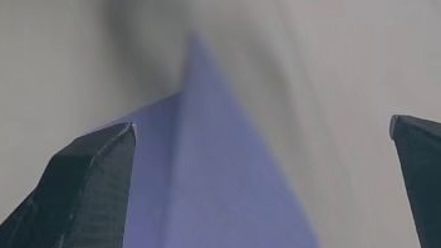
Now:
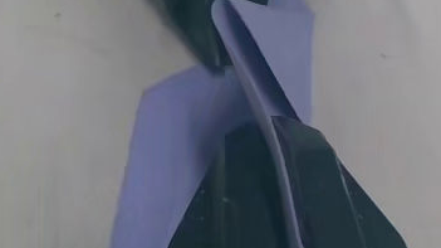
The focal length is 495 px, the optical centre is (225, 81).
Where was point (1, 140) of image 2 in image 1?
out of view
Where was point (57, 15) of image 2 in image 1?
[19, 126]
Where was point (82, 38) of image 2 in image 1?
[38, 140]
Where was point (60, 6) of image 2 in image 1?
[21, 119]
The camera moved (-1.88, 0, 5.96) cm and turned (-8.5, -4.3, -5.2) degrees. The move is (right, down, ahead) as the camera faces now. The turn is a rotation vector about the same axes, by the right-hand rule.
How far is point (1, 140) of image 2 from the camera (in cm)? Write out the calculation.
In image 1: out of view, so can't triangulate
Depth by eye ≈ 11.2 cm
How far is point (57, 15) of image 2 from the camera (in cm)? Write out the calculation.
In image 1: (19, 126)
Lens distortion: small
Without the rotation = (19, 126) rotated by (8.5, 4.3, 5.2) degrees = (61, 36)
Shift in y = 36 - 15 = 21 px
Pixels from centre = 36 - 81 = -45 px
Depth = (focal length * move down - pixels from centre * move ahead) / shift = (495 * 0 - (-45) * 5.96) / 21 = (0 - (-268.2)) / 21 = 268.2 / 21 = 12.8 cm
